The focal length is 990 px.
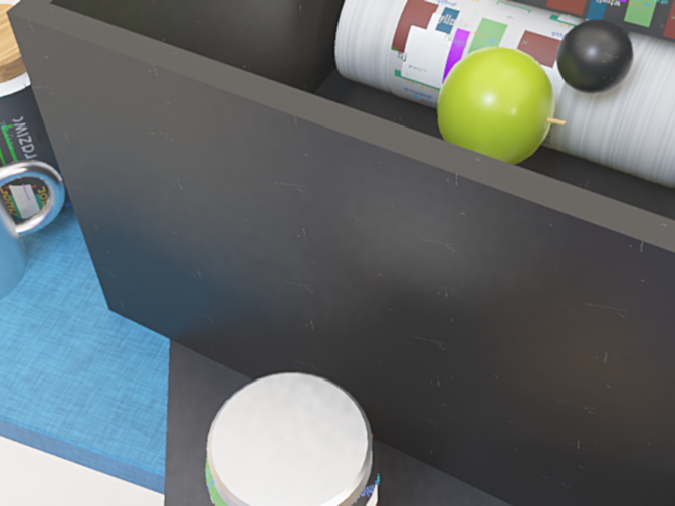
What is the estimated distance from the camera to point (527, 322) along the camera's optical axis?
0.40 meters

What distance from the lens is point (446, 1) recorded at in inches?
25.06

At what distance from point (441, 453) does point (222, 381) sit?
0.439 ft

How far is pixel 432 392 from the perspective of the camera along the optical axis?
0.47 metres

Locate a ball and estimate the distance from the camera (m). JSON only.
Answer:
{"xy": [595, 56], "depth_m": 0.558}

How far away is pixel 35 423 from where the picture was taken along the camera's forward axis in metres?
0.55

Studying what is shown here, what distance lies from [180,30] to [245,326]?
0.16 meters

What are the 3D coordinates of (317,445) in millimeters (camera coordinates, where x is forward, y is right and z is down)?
(413, -8, 81)

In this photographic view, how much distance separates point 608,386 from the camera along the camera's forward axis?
1.307 ft

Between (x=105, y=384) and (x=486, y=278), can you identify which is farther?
(x=105, y=384)

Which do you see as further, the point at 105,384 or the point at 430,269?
the point at 105,384

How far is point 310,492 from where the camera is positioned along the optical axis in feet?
1.31

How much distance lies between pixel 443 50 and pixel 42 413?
33.1cm

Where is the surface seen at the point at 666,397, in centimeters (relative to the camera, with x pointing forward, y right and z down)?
(38.5, 12.6, 5.5)

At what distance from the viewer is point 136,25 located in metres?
0.49

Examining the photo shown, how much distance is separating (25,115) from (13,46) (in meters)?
0.04

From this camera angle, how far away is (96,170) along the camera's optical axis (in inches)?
19.08
